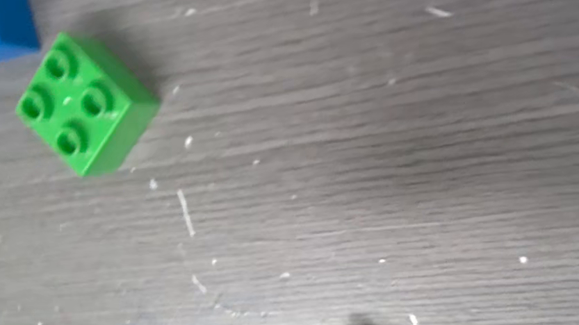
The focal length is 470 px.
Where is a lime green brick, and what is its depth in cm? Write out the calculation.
Location: (85, 105)
Edge pixels: (47, 143), (123, 65)
Apparent size = √((123 - 47)² + (143 - 65)²) = 109 px
True size ≈ 3.5 cm
Depth = focal length × true size / apparent size = 470 × 3.5 / 109 = 15.1 cm
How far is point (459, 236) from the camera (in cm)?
16.0
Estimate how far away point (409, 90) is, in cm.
15.4
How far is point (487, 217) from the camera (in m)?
0.157
